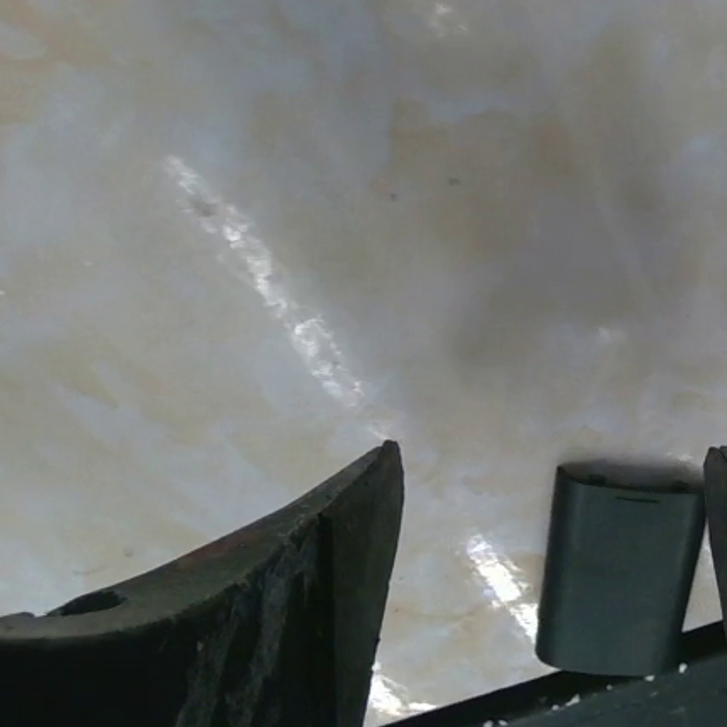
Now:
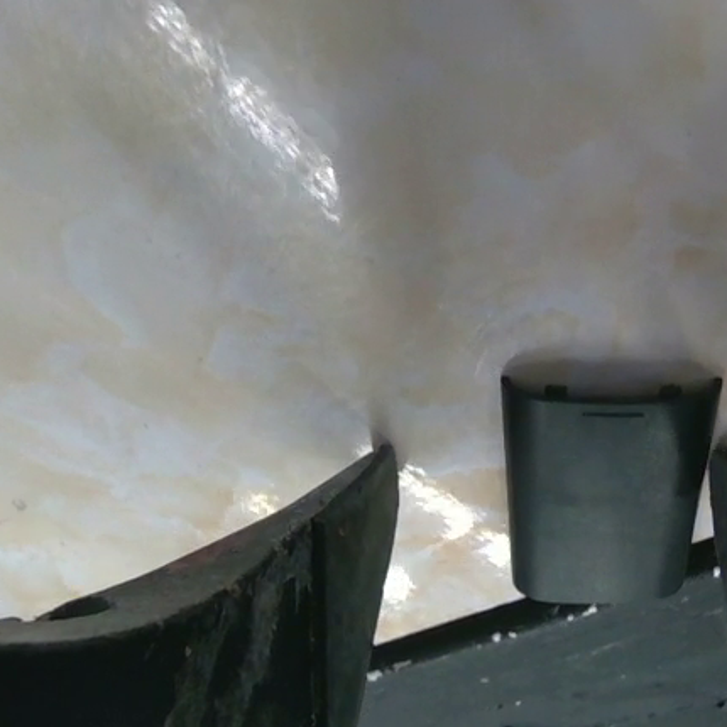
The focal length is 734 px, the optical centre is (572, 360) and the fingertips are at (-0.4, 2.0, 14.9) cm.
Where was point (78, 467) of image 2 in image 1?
[192, 521]
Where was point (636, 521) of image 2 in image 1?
[646, 593]
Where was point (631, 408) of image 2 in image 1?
[650, 495]
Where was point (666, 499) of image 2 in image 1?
[670, 577]
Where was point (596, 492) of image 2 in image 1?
[617, 565]
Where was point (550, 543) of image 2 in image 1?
[574, 608]
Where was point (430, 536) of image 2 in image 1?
[454, 613]
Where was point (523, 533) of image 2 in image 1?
[553, 598]
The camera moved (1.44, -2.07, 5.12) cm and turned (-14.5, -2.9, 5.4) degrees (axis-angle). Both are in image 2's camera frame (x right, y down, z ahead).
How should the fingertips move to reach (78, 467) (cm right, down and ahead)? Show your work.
In image 1: (192, 521)
Lens distortion: small
Without the rotation = (192, 521) rotated by (14.5, 2.9, -5.4) degrees = (255, 363)
Disparity in x = 255 - 78 = 177 px
Pixels from centre = 255 - 572 = -317 px
Depth = (focal length × move right - pixels from centre × move ahead) / disparity = (734 × 1.44 - (-317) × 5.12) / 177 = (1056.96 - (-1623.04)) / 177 = 2680 / 177 = 15.1 cm
Right of the camera = (x - centre x) × depth / focal length = (78 - 572) × 15.1 / 734 = -10.2 cm
Down from the camera = (y - centre y) × depth / focal length = (467 - 360) × 15.1 / 734 = 2.2 cm
Offset = (right, down, depth) - fingertips = (-10.2, 2.2, 15.1) - (-0.4, 2.0, 14.9) = (-9.8, 0.2, 0.2) cm
Between the fingers? no
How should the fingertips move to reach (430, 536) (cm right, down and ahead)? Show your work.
In image 1: (454, 613)
Lens distortion: small
Without the rotation = (454, 613) rotated by (14.5, 2.9, -5.4) degrees = (512, 425)
Disparity in y = 425 - 536 = -111 px
Pixels from centre = 425 - 360 = 65 px
Depth = (focal length × move down - pixels from centre × move ahead) / disparity = (734 × (-2.07) - 65 × 5.12) / (-111) = (-1519.38 - 332.8) / (-111) = -1852.18 / (-111) = 16.7 cm
Right of the camera = (x - centre x) × depth / focal length = (430 - 572) × 16.7 / 734 = -3.2 cm
Down from the camera = (y - centre y) × depth / focal length = (536 - 360) × 16.7 / 734 = 4.0 cm
Offset = (right, down, depth) - fingertips = (-3.2, 4.0, 16.7) - (-0.4, 2.0, 14.9) = (-2.8, 2.0, 1.8) cm
Between the fingers? no
